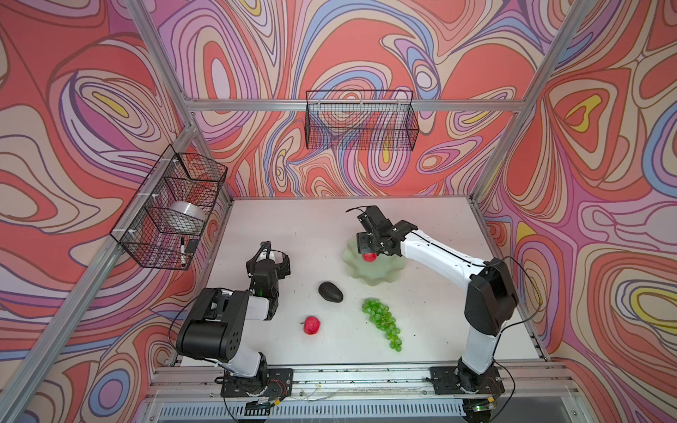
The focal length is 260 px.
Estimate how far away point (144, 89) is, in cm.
74.3
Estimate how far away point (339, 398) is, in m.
0.73
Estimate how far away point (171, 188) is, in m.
0.78
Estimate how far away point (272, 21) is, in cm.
76.1
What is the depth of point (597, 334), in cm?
67.7
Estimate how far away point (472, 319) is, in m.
0.52
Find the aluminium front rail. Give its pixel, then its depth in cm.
(166, 381), 75.7 cm
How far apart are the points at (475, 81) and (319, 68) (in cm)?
53.8
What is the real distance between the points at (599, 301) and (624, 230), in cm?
19.4
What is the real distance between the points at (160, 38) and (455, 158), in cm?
112.7
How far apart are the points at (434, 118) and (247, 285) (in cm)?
89.7
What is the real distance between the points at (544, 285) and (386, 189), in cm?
70.9
